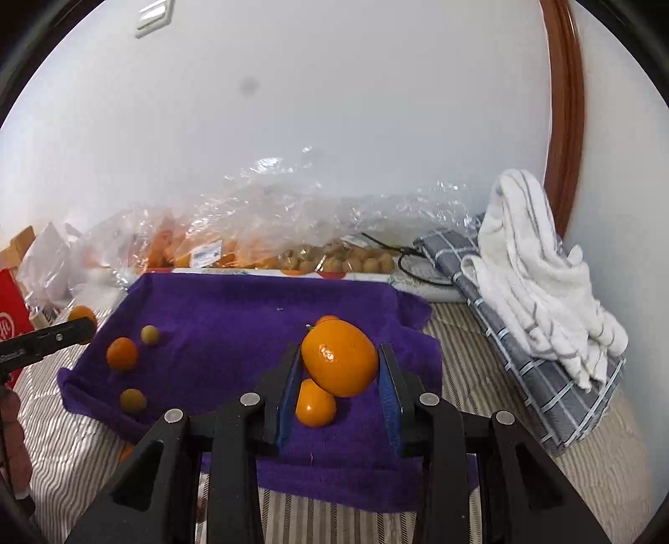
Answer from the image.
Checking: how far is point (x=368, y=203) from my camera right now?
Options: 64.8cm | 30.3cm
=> 30.3cm
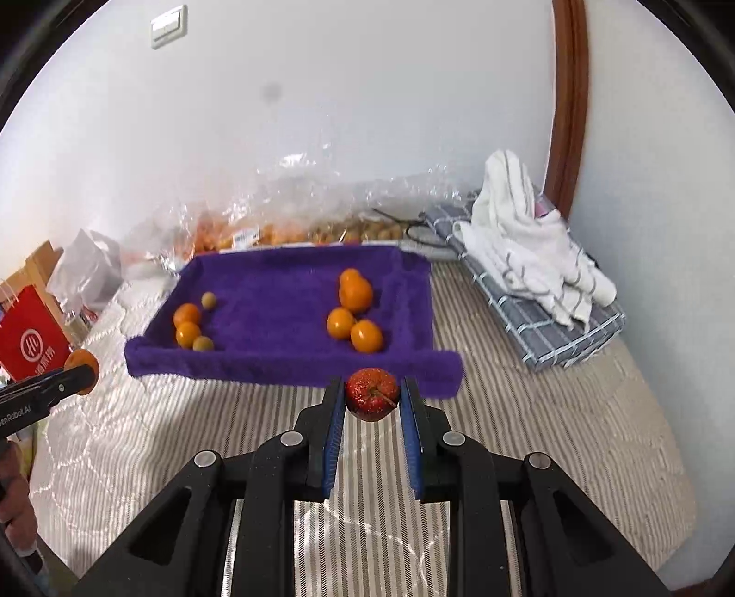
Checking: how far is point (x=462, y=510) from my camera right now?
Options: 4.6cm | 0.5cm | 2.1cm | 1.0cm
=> 4.6cm
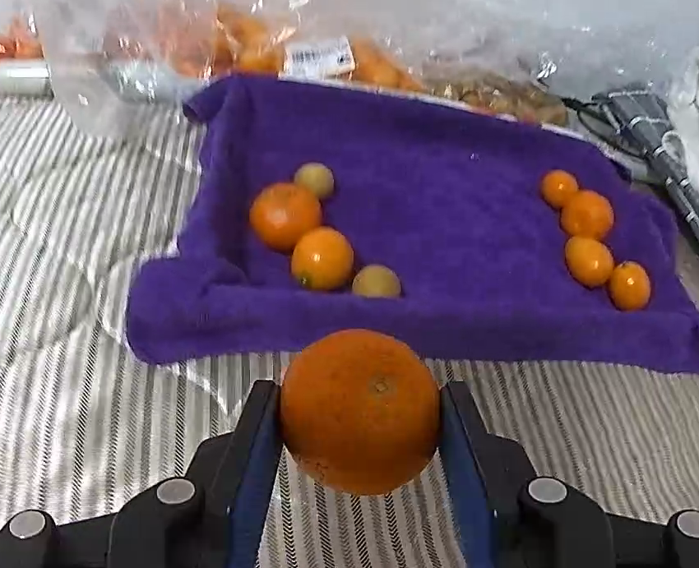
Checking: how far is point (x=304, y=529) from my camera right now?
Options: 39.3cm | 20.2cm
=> 20.2cm
